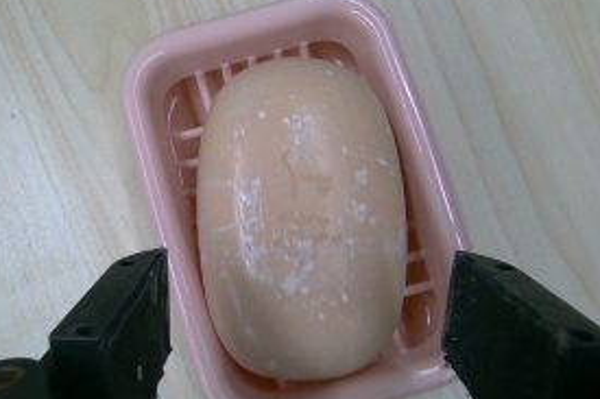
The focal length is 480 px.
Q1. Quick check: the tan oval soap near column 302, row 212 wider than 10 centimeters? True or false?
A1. False.

